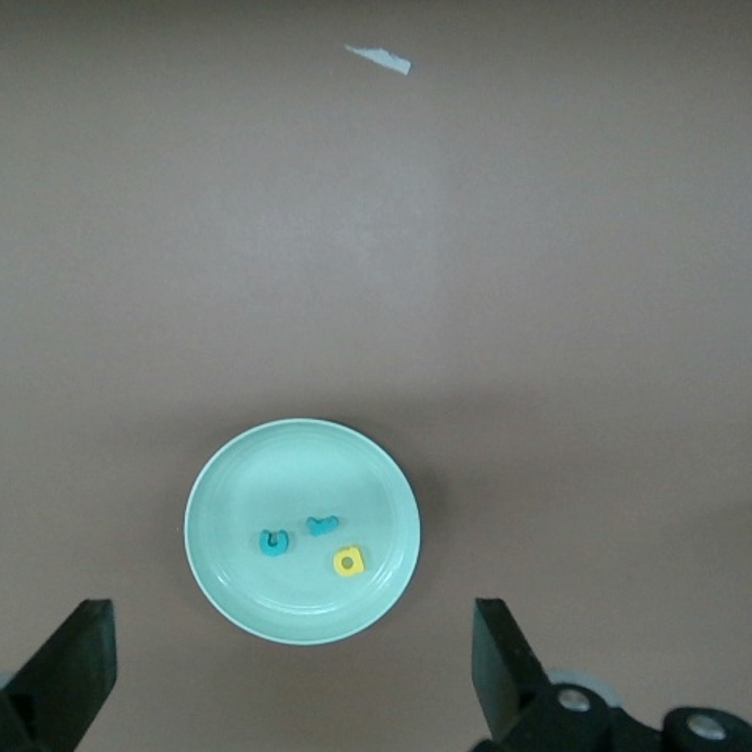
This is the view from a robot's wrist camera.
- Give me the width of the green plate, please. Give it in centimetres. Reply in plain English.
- Close to 19.6 centimeters.
